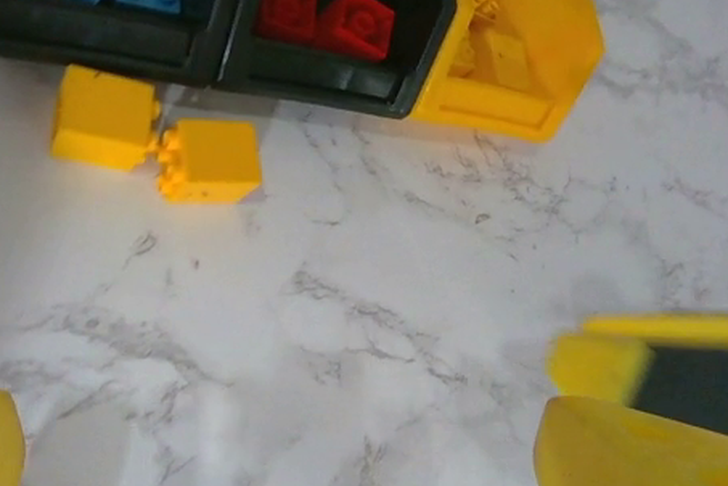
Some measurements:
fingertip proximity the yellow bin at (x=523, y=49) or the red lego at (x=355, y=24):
red lego
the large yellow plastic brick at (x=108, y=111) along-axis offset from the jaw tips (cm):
19.4
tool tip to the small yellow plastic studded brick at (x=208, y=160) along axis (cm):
20.0
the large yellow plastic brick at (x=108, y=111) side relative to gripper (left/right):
left
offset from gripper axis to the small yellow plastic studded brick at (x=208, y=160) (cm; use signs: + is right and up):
-3.4, -4.2
